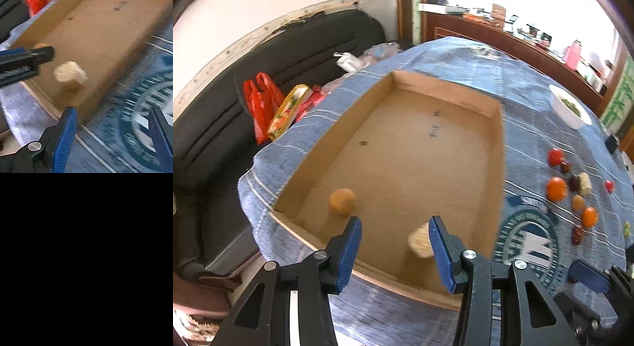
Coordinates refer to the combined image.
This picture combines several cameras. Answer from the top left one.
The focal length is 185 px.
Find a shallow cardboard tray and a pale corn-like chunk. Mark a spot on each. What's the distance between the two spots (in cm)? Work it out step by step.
Shallow cardboard tray: at (169, 1), depth ≈ 24.0 cm
Pale corn-like chunk: at (70, 77), depth ≈ 22.2 cm
Offset in the image plane ≈ 16.8 cm
Depth offset = 24.0 − 22.2 = 1.8 cm
Total distance = √(offset in the image plane² + depth offset²) = √(16.8² + 1.8²) = 16.9 cm
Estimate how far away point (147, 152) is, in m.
0.165
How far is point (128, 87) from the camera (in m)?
0.220
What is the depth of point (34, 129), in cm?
22.0
